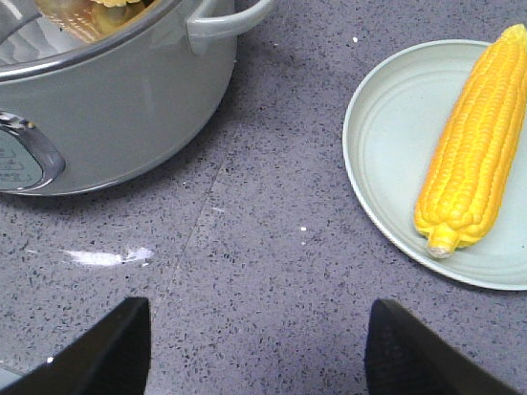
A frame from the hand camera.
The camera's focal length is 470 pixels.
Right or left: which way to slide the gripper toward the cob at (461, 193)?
right
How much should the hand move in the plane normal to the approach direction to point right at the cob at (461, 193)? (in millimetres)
right by 123mm / down by 22mm
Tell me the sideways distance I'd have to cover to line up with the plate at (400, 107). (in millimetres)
right by 108mm
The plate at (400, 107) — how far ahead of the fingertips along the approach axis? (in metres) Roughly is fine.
0.27m
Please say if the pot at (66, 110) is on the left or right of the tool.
left
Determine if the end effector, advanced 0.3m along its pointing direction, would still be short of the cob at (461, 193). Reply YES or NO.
NO
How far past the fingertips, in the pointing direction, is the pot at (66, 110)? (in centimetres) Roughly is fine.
14cm
